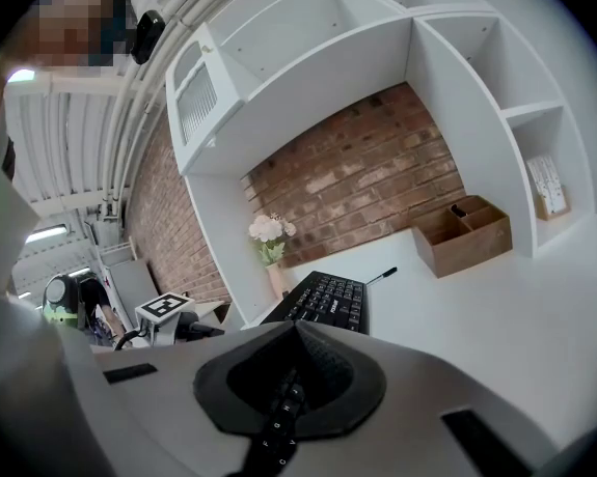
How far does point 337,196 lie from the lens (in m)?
0.55

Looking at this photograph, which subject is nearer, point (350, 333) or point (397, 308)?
point (350, 333)

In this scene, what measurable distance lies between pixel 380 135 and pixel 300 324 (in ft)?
1.99

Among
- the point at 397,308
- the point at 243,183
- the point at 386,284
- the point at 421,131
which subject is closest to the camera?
the point at 397,308

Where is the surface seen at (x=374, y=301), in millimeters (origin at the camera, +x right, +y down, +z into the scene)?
(171, 140, 318)

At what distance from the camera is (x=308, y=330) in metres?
0.09

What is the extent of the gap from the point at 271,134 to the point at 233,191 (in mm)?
261

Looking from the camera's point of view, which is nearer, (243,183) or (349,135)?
(349,135)

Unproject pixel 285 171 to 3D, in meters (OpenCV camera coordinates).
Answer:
(-0.055, -0.276, 0.617)

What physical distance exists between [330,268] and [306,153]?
1.438ft

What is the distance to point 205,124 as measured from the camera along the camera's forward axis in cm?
32.0

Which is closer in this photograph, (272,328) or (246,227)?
(272,328)

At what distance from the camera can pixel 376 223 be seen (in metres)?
0.52

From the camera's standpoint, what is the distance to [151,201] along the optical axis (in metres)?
1.30

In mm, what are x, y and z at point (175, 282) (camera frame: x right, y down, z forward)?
(-1296, 459, 1363)

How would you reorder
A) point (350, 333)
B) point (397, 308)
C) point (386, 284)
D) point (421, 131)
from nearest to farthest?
point (350, 333)
point (397, 308)
point (386, 284)
point (421, 131)

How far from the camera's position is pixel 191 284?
1.19 metres

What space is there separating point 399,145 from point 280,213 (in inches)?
20.26

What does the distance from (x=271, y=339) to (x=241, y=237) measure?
0.50m

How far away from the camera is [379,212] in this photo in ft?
1.66

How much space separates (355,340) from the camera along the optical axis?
0.241 ft

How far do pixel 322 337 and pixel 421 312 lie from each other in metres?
0.26

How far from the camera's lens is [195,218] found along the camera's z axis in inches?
37.42
